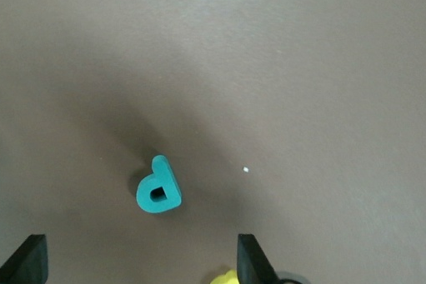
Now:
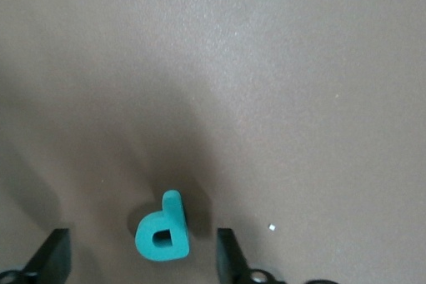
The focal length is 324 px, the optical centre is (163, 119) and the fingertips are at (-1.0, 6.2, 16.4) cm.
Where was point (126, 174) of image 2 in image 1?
[119, 149]
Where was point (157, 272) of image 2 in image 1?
[159, 221]
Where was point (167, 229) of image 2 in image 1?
[160, 186]
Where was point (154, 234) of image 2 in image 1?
[150, 192]
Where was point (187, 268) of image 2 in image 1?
[184, 214]
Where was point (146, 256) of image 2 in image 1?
[147, 210]
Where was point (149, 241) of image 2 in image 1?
[148, 199]
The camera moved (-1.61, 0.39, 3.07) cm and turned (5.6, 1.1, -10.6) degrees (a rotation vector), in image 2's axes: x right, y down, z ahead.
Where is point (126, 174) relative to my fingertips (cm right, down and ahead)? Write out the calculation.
Match in image 1: (119, 149)
Lens distortion: small
Without the rotation = (119, 149) rotated by (-5.6, -1.1, 10.6) degrees = (104, 172)
Disparity in x = 104 - 126 = -22 px
Pixels from centre = 104 - 163 = -59 px
Depth = (focal length × move right - pixels from centre × move ahead) / disparity = (324 × (-1.61) - (-59) × 3.07) / (-22) = (-521.64 - (-181.13)) / (-22) = -340.51 / (-22) = 15.5 cm
Right of the camera = (x - centre x) × depth / focal length = (126 - 163) × 15.5 / 324 = -1.8 cm
Down from the camera = (y - centre y) × depth / focal length = (174 - 119) × 15.5 / 324 = 2.6 cm
Offset = (right, down, depth) - fingertips = (-1.8, 2.6, 15.5) - (-1.0, 6.2, 16.4) = (-0.8, -3.6, -0.9) cm
Between the fingers? no
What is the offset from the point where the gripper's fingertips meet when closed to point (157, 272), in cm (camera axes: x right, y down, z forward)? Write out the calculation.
Match in image 1: (159, 221)
Lens distortion: small
Without the rotation = (159, 221) rotated by (-5.6, -1.1, 10.6) degrees = (130, 254)
Disparity in x = 130 - 157 = -27 px
Pixels from centre = 130 - 163 = -33 px
Depth = (focal length × move right - pixels from centre × move ahead) / disparity = (324 × (-1.61) - (-33) × 3.07) / (-27) = (-521.64 - (-101.31)) / (-27) = -420.33 / (-27) = 15.6 cm
Right of the camera = (x - centre x) × depth / focal length = (157 - 163) × 15.6 / 324 = -0.3 cm
Down from the camera = (y - centre y) × depth / focal length = (272 - 119) × 15.6 / 324 = 7.4 cm
Offset = (right, down, depth) - fingertips = (-0.3, 7.4, 15.6) - (-1.0, 6.2, 16.4) = (0.7, 1.2, -0.8) cm
Between the fingers? maybe
